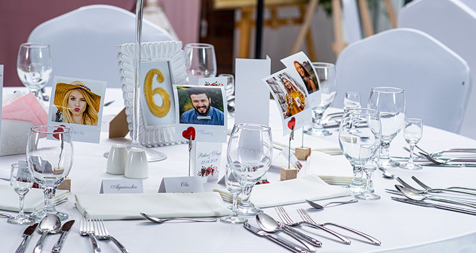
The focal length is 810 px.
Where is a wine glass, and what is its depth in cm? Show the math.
Pixel: (49, 162)
Edges: (47, 214), (50, 125)
Span in pixels = √((50 - 47)² + (214 - 125)²) = 89 px
True span ≈ 16.1 cm
Distance = focal length · true span / span in pixels = 810 · 16.1 / 89 = 146.5 cm
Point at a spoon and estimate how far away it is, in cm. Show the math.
Pixel: (167, 219)
Edges: (140, 214), (216, 220)
Span in pixels = √((216 - 140)² + (220 - 214)²) = 76 px
True span ≈ 14.0 cm
Distance = focal length · true span / span in pixels = 810 · 14.0 / 76 = 149.2 cm
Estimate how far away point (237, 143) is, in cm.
149.7
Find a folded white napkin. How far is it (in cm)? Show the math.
Pixel: (151, 205)
Edges: (76, 205), (224, 205)
Span in pixels = 224 - 76 = 148 px
True span ≈ 28.2 cm
Distance = focal length · true span / span in pixels = 810 · 28.2 / 148 = 154.3 cm
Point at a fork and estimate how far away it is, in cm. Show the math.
Pixel: (353, 230)
Edges: (297, 212), (381, 243)
Span in pixels = √((381 - 297)² + (243 - 212)²) = 90 px
True span ≈ 16.8 cm
Distance = focal length · true span / span in pixels = 810 · 16.8 / 90 = 151.2 cm
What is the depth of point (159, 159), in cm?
190.7
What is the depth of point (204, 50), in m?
2.279
